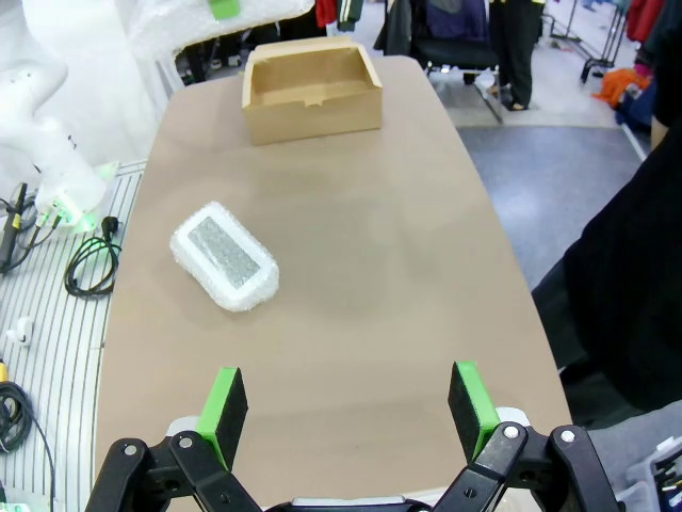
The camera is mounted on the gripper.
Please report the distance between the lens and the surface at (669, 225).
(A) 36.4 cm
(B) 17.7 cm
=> (A)
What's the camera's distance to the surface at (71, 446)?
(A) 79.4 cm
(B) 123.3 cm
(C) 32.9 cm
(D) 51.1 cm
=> (D)
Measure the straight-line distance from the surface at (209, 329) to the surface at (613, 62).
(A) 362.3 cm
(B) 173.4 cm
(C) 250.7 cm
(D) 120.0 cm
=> (A)
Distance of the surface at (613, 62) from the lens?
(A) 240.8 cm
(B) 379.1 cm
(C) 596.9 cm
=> (A)
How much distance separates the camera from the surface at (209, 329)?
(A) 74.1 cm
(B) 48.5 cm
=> (B)
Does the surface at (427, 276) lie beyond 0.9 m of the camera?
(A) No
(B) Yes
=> (A)
